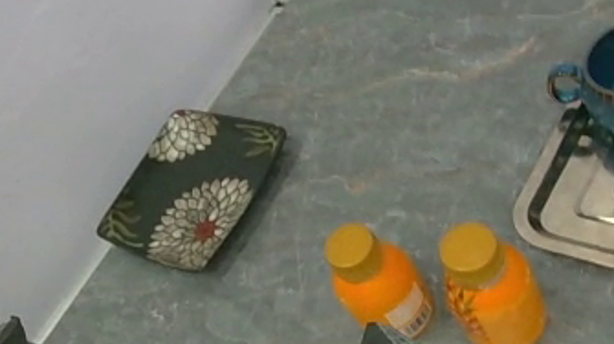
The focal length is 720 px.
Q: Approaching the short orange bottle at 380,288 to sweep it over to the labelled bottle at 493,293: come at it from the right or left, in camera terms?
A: left
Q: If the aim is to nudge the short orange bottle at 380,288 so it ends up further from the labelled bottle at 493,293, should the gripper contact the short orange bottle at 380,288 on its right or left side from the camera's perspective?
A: right
